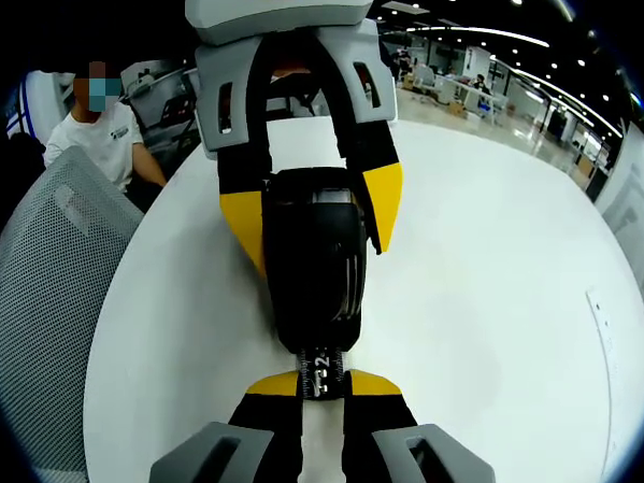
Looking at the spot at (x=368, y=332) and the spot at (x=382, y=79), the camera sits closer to the spot at (x=382, y=79).
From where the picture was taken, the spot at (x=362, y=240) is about 10cm away.
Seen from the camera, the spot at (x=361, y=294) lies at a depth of 10cm.
